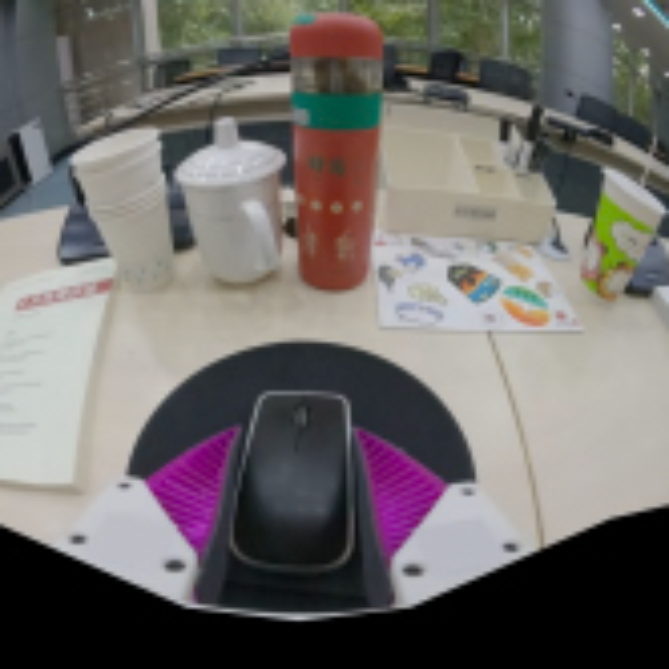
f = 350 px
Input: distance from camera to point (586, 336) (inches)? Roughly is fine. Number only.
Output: 11
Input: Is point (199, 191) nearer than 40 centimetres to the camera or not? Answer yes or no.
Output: yes
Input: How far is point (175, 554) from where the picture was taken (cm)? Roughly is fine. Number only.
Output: 7
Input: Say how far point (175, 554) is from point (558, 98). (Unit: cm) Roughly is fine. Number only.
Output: 433
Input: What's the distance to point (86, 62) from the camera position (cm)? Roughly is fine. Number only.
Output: 271
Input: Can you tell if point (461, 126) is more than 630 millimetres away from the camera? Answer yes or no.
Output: no
